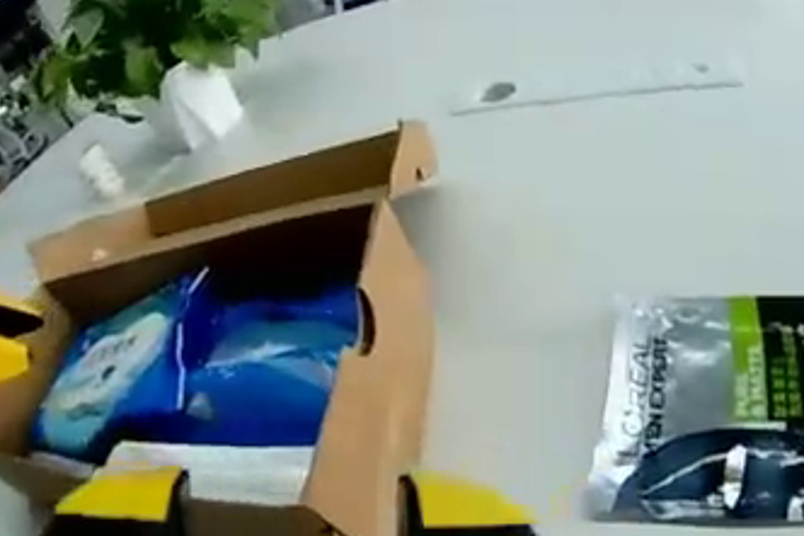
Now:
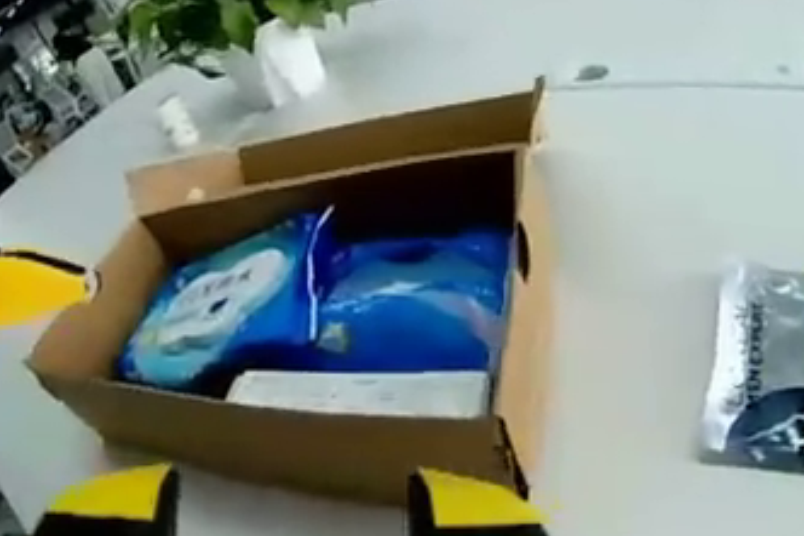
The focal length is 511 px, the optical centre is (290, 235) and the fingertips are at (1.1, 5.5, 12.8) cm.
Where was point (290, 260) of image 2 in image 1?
[167, 326]
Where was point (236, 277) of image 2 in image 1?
[125, 342]
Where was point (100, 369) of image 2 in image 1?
[13, 437]
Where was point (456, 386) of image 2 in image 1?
[297, 463]
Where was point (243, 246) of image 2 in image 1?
[134, 309]
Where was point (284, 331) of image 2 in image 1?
[157, 399]
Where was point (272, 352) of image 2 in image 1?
[147, 421]
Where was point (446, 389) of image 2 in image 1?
[289, 465]
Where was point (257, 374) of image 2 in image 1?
[131, 445]
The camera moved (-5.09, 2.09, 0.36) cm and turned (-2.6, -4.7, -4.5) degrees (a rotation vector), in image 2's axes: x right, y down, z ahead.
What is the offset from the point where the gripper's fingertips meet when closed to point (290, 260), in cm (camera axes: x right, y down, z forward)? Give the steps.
Match in image 1: (167, 326)
Lens distortion: small
Without the rotation = (167, 326) rotated by (2.6, 4.7, 4.5) degrees = (206, 293)
Shift in x = 206 − 290 = -84 px
Pixels from centre = 206 − 290 = -84 px
Depth = (focal length × move right − pixels from centre × move ahead) ÷ shift = (511 × (-5.09) − (-84) × 0.36) ÷ (-84) = (-2600.99 − (-30.24)) ÷ (-84) = -2570.75 ÷ (-84) = 30.6 cm
Right of the camera = (x − centre x) × depth ÷ focal length = (290 − 290) × 30.6 ÷ 511 = 0.0 cm
Down from the camera = (y − centre y) × depth ÷ focal length = (260 − 235) × 30.6 ÷ 511 = 1.5 cm
Offset = (right, down, depth) − fingertips = (0.0, 1.5, 30.6) − (1.1, 5.5, 12.8) = (-1.1, -4.0, 17.8) cm
Between the fingers? no
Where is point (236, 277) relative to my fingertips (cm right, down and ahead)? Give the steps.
Match in image 1: (125, 342)
Lens distortion: too large to triangulate
Depth ≈ 32.2 cm
Right of the camera = (x − centre x) × depth ÷ focal length = (236 − 290) × 32.2 ÷ 511 = -3.4 cm
Down from the camera = (y − centre y) × depth ÷ focal length = (277 − 235) × 32.2 ÷ 511 = 2.6 cm
Offset = (right, down, depth) − fingertips = (-3.4, 2.6, 32.2) − (1.1, 5.5, 12.8) = (-4.5, -2.9, 19.4) cm
Between the fingers? no
